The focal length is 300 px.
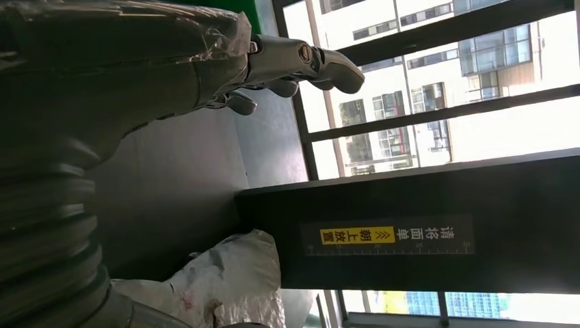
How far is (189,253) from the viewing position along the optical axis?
12.97 inches
